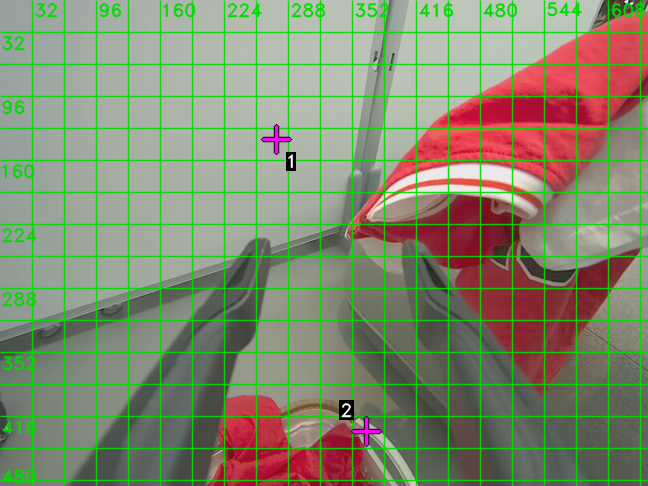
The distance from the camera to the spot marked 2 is 39 centimeters.
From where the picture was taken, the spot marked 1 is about 64 centimeters away.
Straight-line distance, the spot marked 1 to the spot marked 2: 51 centimeters.
